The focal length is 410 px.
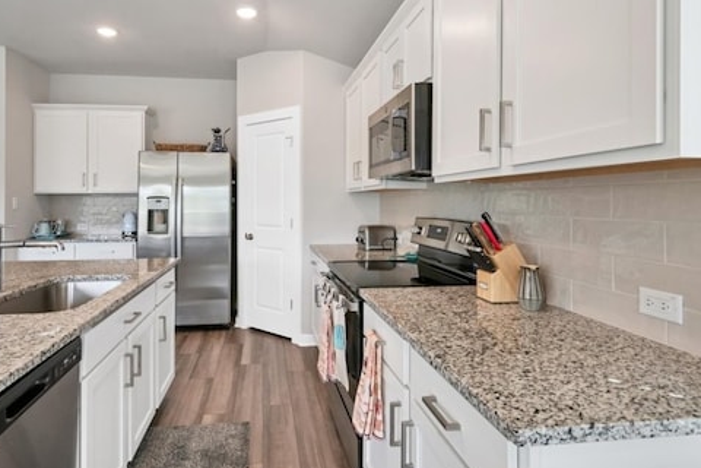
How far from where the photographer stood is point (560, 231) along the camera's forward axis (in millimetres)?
1493

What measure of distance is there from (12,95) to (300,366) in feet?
12.4

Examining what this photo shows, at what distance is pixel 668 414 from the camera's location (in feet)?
2.52

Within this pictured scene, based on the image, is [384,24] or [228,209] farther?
[228,209]

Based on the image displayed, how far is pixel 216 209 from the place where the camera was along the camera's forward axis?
12.8ft

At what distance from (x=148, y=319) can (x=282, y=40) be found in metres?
2.62

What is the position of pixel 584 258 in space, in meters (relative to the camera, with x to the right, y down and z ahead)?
(0.72, 0.07, 1.38)

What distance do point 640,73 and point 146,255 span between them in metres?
3.92

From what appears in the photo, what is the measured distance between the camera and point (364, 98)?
2.94 m

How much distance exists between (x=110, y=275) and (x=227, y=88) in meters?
3.35

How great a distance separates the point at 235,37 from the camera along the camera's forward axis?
3520 millimetres

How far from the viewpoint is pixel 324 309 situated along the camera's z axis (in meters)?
2.38

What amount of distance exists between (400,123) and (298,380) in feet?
6.22

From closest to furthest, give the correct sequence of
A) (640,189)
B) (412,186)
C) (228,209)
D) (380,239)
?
(640,189) < (412,186) < (380,239) < (228,209)

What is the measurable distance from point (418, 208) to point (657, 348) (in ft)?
6.14

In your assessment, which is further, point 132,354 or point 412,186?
point 412,186

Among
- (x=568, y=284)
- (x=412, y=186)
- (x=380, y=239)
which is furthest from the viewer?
(x=380, y=239)

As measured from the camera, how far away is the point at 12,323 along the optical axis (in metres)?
1.13

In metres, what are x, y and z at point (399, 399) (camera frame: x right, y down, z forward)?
(0.14, 0.51, 1.32)

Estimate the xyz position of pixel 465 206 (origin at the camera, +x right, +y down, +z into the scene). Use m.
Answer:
(0.57, -0.14, 2.18)

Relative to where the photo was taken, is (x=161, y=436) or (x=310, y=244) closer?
(x=161, y=436)

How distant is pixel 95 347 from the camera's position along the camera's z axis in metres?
1.32

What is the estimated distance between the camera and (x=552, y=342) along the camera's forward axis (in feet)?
3.68
